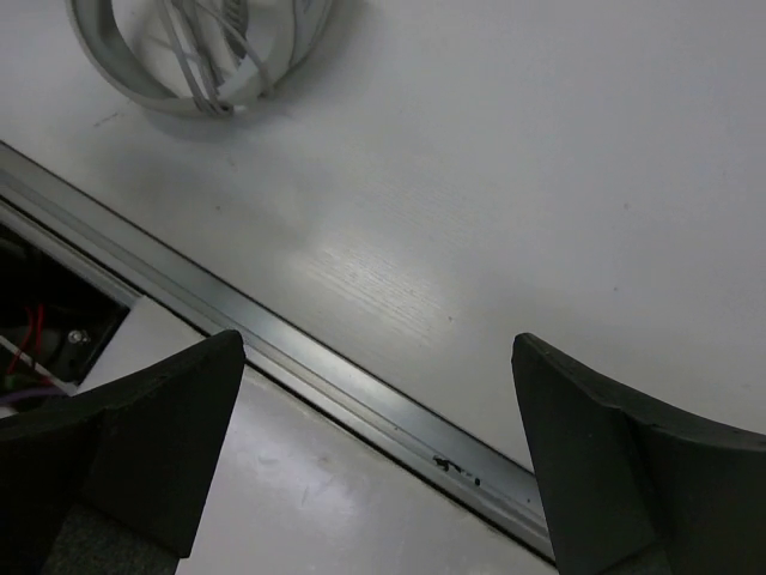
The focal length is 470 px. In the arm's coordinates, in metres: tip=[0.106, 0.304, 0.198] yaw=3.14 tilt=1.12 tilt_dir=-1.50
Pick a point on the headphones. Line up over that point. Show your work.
Headphones: pixel (296, 20)
Going straight down, the gripper lands at: (427, 374)
Offset right in the image ≈ -0.084 m
Offset up in the image ≈ 0.248 m
Image right, in the arm's axes = (cos(yaw), sin(yaw)) = (cos(3.14), sin(3.14)) = (-1.000, 0.002)
Image up, in the arm's axes = (-sin(yaw), cos(yaw)) = (-0.002, -1.000)
Move = offset right × image right + offset up × image up = -0.084 × (-1.000, 0.002) + 0.248 × (-0.002, -1.000) = (0.084, -0.248) m
New position = tip + move = (0.106, 0.304) + (0.084, -0.248) = (0.190, 0.056) m
Distance to move = √(0.084² + (-0.248)²) = 0.262 m
Lined up before the move (within 0.02 m)? 0.262 ≥ 0.02, so no
